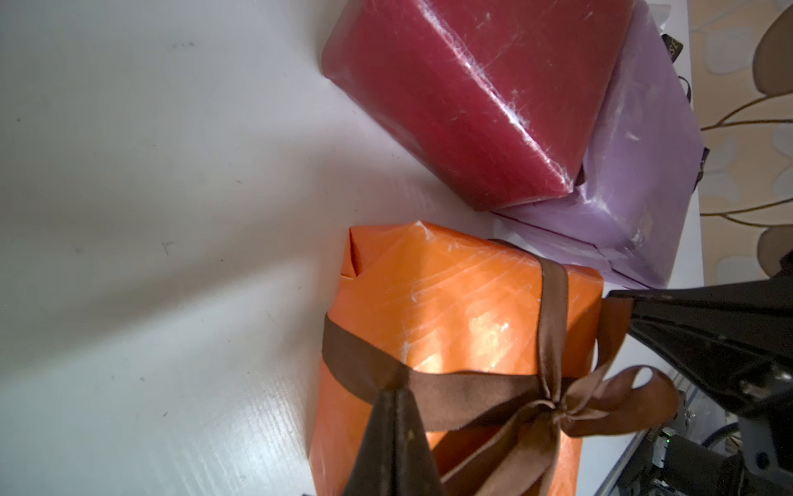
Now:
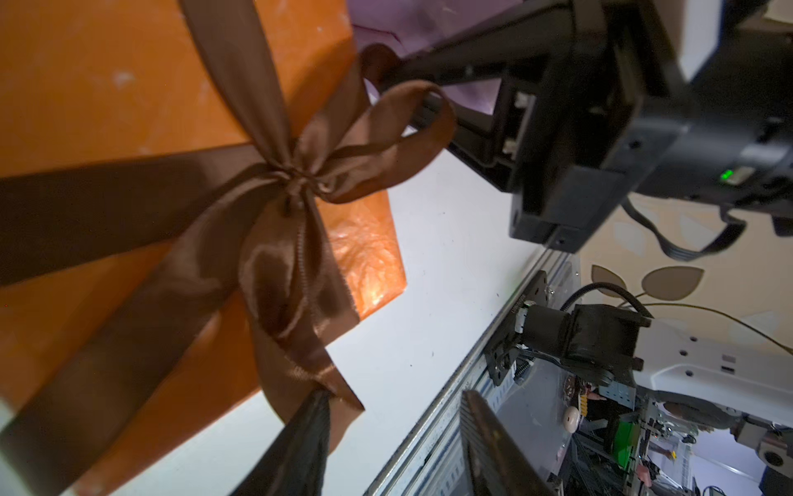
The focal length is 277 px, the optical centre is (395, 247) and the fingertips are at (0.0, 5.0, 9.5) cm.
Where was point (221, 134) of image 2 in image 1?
[527, 366]
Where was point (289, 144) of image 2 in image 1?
[561, 386]
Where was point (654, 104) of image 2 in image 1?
out of view
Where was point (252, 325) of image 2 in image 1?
out of view
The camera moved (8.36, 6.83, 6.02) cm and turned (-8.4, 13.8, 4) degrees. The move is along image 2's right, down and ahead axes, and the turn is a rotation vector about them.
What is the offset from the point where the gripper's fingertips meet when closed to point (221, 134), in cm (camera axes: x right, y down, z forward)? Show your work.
Match in image 1: (527, 366)
Lens distortion: small
Corrected for the turn = (527, 366) rotated by (8.4, -13.8, -4) degrees = (454, 307)
Disparity in x = 454 - 221 = 233 px
Pixels from centre = 454 - 395 = 59 px
Depth = (focal length * move right - pixels from centre * move ahead) / disparity = (277 * 8.36 - 59 * 6.02) / 233 = (2315.72 - 355.18) / 233 = 1960.54 / 233 = 8.4 cm
Right of the camera: about -5.3 cm
Down from the camera: about -3.2 cm
From the fingertips = (right, down, depth) - fingertips = (-5.3, -3.2, 8.4) - (0.0, 5.0, 9.5) = (-5.3, -8.2, -1.1) cm
Would closing now pinch that exact spot? no
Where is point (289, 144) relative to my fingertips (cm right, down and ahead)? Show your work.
Match in image 1: (561, 386)
Lens distortion: small
Corrected for the turn = (561, 386) rotated by (8.4, -13.8, -4) degrees = (481, 319)
Disparity in x = 481 - 289 = 192 px
Pixels from centre = 481 - 395 = 86 px
Depth = (focal length * move right - pixels from centre * move ahead) / disparity = (277 * 8.36 - 86 * 6.02) / 192 = (2315.72 - 517.72) / 192 = 1798 / 192 = 9.4 cm
Right of the camera: about -3.6 cm
Down from the camera: about -3.3 cm
From the fingertips = (right, down, depth) - fingertips = (-3.6, -3.3, 9.4) - (0.0, 5.0, 9.5) = (-3.6, -8.3, -0.1) cm
Would closing now pinch that exact spot? no
